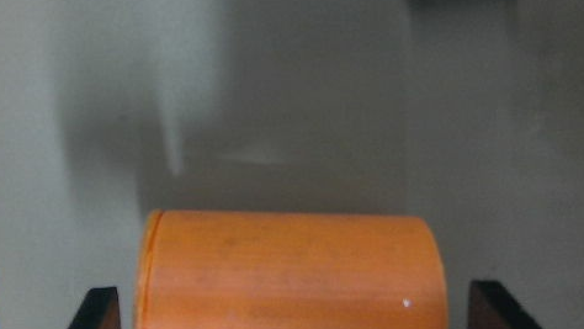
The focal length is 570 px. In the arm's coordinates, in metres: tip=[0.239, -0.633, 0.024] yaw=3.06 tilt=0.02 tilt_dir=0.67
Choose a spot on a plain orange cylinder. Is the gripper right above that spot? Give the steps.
Plain orange cylinder: at (290, 287)
Where the gripper would land: (289, 297)
Offset right in the image ≈ 0.000 m
Offset up in the image ≈ 0.009 m
Image right, in the arm's axes = (cos(yaw), sin(yaw)) = (cos(3.06), sin(3.06)) = (-0.997, 0.082)
Image up, in the arm's axes = (-sin(yaw), cos(yaw)) = (-0.082, -0.997)
Move = offset right · image right + offset up · image up = 0.000 · (-0.997, 0.082) + 0.009 · (-0.082, -0.997) = (-0.001, -0.009) m
Target = tip + move = (0.239, -0.633) + (-0.001, -0.009) = (0.238, -0.642) m
Distance to move = √((-0.001)² + (-0.009)²) = 0.009 m
Lined up (within 0.02 m)? 0.009 < 0.02, so yes
